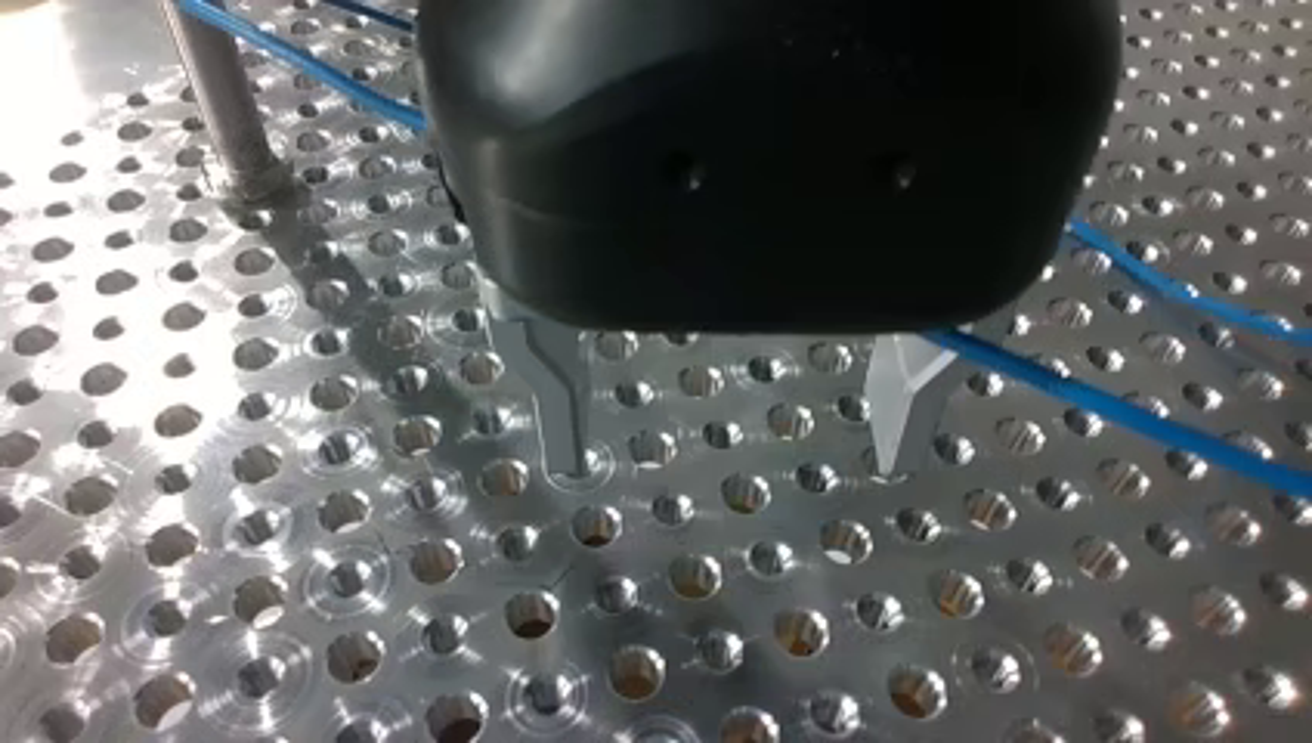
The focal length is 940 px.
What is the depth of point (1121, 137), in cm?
25.3
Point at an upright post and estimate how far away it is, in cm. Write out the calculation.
Location: (224, 103)
Endpoints: (198, 107), (247, 88)
Size in the image = √((247 − 198)² + (107 − 88)²) = 53 px
True size ≈ 1.1 cm
Depth = focal length × true size / size in the image = 940 × 1.1 / 53 = 19.5 cm
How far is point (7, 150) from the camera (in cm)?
23.1
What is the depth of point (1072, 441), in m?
0.19
